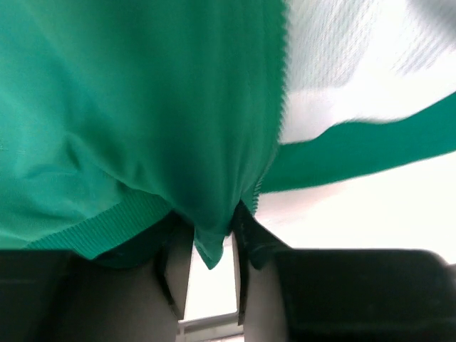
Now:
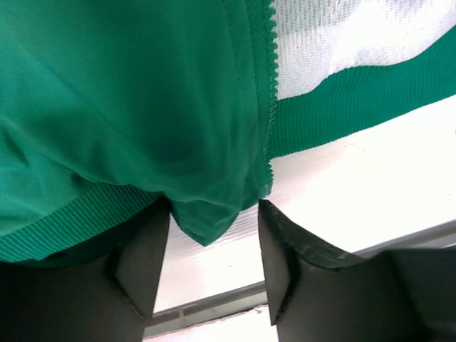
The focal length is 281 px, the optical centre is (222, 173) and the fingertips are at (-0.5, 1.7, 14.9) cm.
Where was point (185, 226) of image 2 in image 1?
[198, 243]
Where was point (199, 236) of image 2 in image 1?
[207, 257]
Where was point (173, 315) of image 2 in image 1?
[174, 332]
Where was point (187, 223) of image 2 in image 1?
[200, 240]
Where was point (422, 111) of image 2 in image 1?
[420, 164]
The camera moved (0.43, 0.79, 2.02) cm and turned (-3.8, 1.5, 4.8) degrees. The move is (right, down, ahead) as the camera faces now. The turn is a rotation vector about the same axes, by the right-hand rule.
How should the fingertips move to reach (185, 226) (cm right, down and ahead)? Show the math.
Match in image 1: (198, 243)
Lens distortion: small
With the camera's turn undone = (198, 243) rotated by (3.8, -1.5, -4.8) degrees = (196, 226)
Parallax in x = 196 − 185 = 11 px
Pixels from centre = 196 − 222 = -26 px
Depth = (focal length × move right − pixels from centre × move ahead) ÷ parallax = (281 × 0.43 − (-26) × 2.02) ÷ 11 = (120.83 − (-52.52)) ÷ 11 = 173.35 ÷ 11 = 15.8 cm
Right of the camera = (x − centre x) × depth ÷ focal length = (185 − 222) × 15.8 ÷ 281 = -2.1 cm
Down from the camera = (y − centre y) × depth ÷ focal length = (226 − 173) × 15.8 ÷ 281 = 3.0 cm
Offset = (right, down, depth) − fingertips = (-2.1, 3.0, 15.8) − (-0.5, 1.7, 14.9) = (-1.6, 1.3, 0.9) cm
Between the fingers? maybe
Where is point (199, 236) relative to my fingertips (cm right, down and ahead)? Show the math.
Match in image 1: (207, 257)
Lens distortion: small
With the camera's turn undone = (207, 257) rotated by (3.8, -1.5, -4.8) degrees = (206, 238)
Parallax in x = 206 − 199 = 7 px, too small to triangulate
Estimated depth ≈ 15.6 cm
Right of the camera = (x − centre x) × depth ÷ focal length = (199 − 222) × 15.6 ÷ 281 = -1.3 cm
Down from the camera = (y − centre y) × depth ÷ focal length = (236 − 173) × 15.6 ÷ 281 = 3.5 cm
Offset = (right, down, depth) − fingertips = (-1.3, 3.5, 15.6) − (-0.5, 1.7, 14.9) = (-0.8, 1.8, 0.7) cm
Between the fingers? maybe
